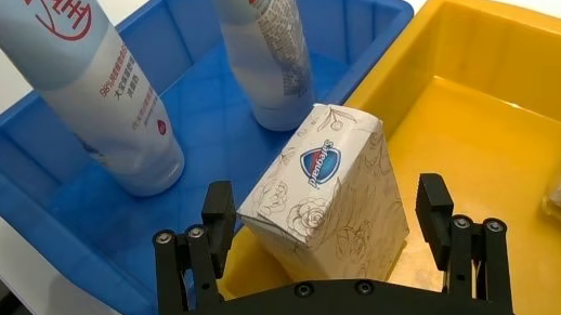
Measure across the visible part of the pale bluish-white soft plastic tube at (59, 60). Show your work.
Physical size ≈ 4.9 cm
Edges: (28, 80), (114, 28)
Size in pixels = √((114 - 28)² + (80 - 28)²) = 100 px
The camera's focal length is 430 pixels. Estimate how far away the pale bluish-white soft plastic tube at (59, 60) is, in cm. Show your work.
Distance = focal length × physical size / size in pixels = 430 × 4.9 / 100 = 21.1 cm
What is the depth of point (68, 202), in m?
0.297
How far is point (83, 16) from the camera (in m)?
0.201
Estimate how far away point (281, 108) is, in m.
0.285
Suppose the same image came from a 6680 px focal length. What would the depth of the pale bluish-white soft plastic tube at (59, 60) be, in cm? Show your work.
Distance = focal length × physical size / size in pixels = 6680 × 4.9 / 100 = 327.3 cm
